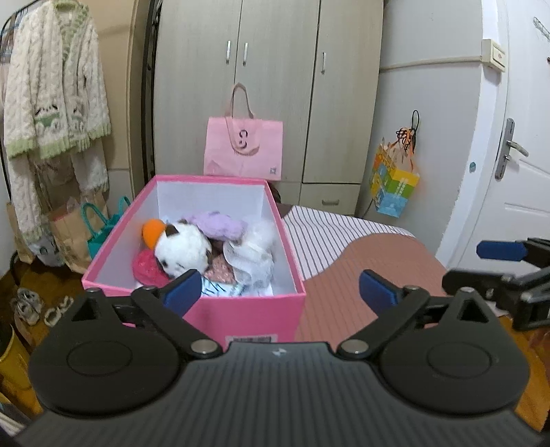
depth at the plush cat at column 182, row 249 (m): 0.302
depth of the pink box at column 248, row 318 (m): 0.208
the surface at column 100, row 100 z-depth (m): 0.846
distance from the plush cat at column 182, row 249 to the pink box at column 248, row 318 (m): 0.140
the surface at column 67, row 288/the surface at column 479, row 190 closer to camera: surface at column 479, row 190
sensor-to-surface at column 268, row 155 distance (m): 1.024
